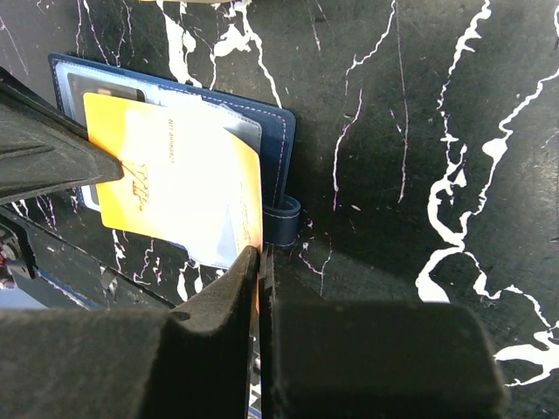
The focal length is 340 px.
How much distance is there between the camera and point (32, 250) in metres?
0.358

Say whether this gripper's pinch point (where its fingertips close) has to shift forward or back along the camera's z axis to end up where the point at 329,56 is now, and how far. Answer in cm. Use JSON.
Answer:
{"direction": "back", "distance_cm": 1.9}

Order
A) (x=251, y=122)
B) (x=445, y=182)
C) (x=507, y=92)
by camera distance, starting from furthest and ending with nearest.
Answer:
(x=251, y=122)
(x=445, y=182)
(x=507, y=92)

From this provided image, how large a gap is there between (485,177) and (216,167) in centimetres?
11.7

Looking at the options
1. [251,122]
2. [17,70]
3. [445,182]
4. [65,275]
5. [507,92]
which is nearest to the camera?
[507,92]

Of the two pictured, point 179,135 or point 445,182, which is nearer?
point 445,182

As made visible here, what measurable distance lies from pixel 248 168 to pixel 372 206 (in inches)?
2.24

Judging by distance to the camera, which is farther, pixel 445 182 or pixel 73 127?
pixel 73 127

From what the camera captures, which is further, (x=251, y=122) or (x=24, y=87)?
(x=24, y=87)

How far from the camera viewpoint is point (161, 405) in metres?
0.028

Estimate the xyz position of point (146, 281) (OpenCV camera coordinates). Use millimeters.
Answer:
(-104, 54, 267)

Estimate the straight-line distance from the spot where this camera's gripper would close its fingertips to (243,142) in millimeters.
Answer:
50

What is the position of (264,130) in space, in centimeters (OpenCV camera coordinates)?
(-0.7, -3.7, 15.4)

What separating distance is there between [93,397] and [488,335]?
0.166m

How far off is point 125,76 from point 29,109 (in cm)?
4.9

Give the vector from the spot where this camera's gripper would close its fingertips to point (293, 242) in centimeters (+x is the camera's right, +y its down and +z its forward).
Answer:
(1.5, -0.1, 3.0)

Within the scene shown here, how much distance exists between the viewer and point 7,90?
17.1cm

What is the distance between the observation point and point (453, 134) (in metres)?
0.122

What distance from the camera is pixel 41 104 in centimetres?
18.0

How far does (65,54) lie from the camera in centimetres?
19.9

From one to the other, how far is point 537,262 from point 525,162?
1.56 inches

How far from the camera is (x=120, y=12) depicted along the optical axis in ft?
0.551

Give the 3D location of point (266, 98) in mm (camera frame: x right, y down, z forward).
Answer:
(-6, -50, 151)

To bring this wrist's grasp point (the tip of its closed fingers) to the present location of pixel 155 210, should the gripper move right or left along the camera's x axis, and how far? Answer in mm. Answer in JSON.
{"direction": "left", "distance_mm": 65}

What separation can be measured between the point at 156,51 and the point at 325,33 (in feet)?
0.289

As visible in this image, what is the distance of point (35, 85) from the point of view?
0.226 meters

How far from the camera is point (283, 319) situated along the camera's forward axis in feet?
0.111
